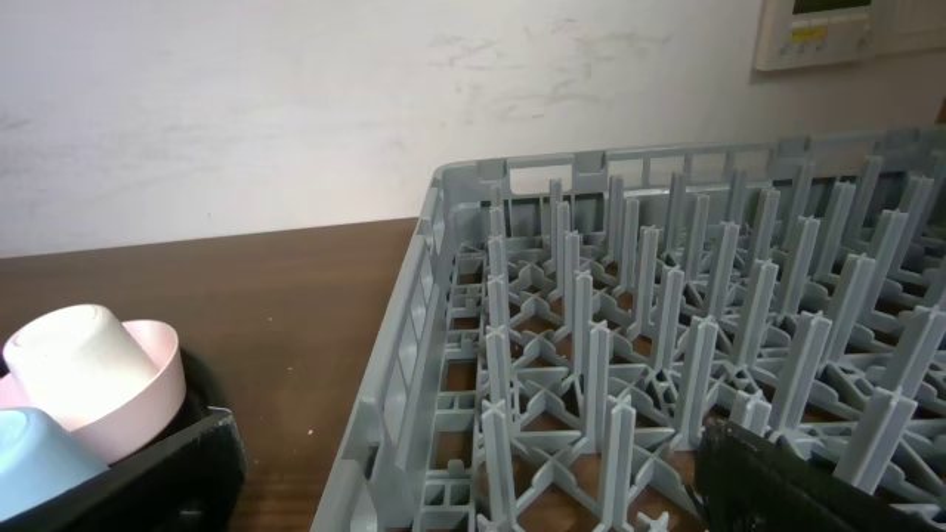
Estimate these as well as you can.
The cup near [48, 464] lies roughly 0.262 meters from the fingertips.
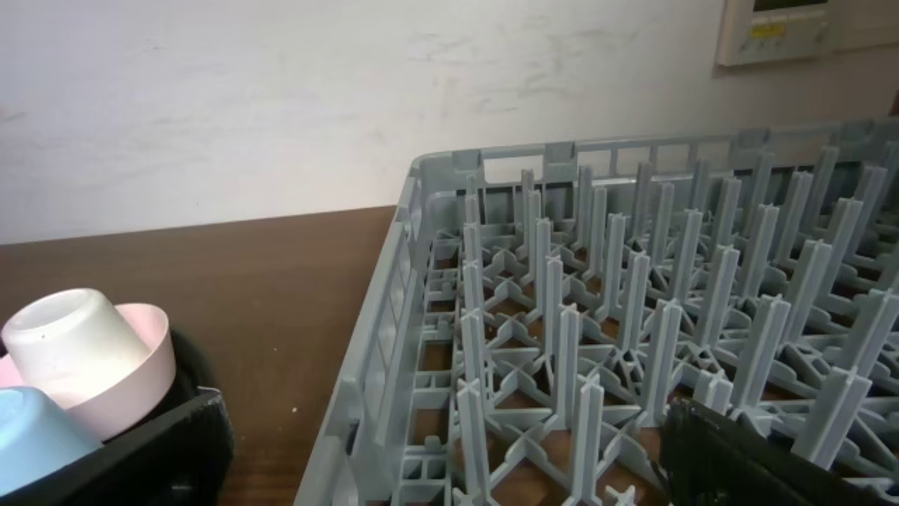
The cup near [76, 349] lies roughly 0.317 meters from the fingertips.
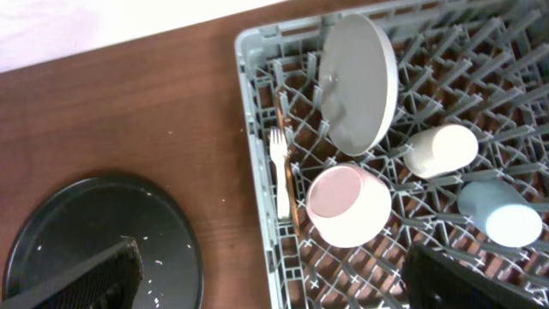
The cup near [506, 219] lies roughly 0.392 meters from the fingertips.
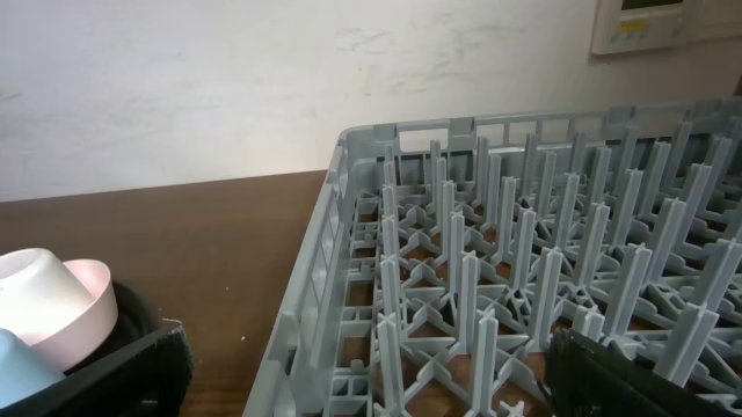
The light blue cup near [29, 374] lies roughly 0.259 meters from the fingertips.
